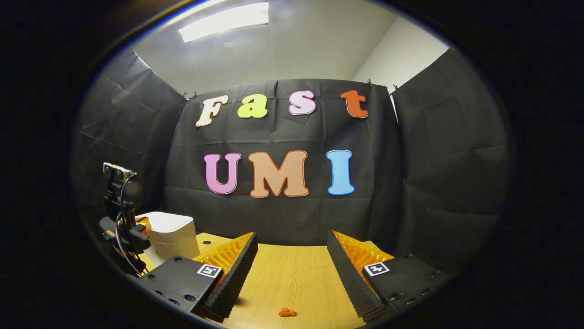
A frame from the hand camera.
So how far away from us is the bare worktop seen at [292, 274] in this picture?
Approximately 50.9cm.

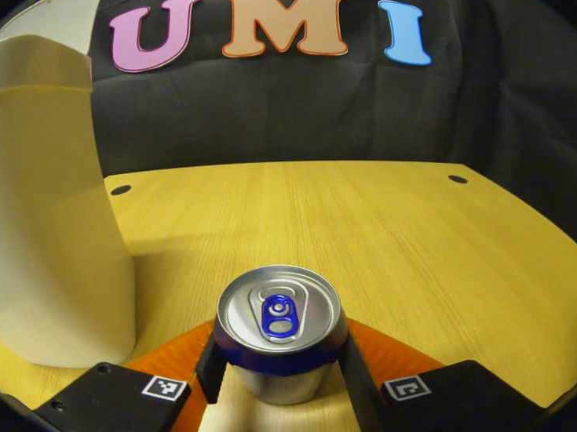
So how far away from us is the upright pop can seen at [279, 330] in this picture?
Approximately 9.6cm.

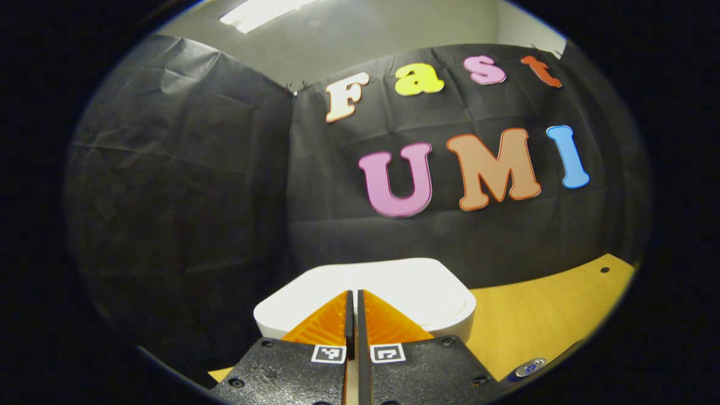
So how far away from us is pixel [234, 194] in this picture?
Approximately 59.4cm.

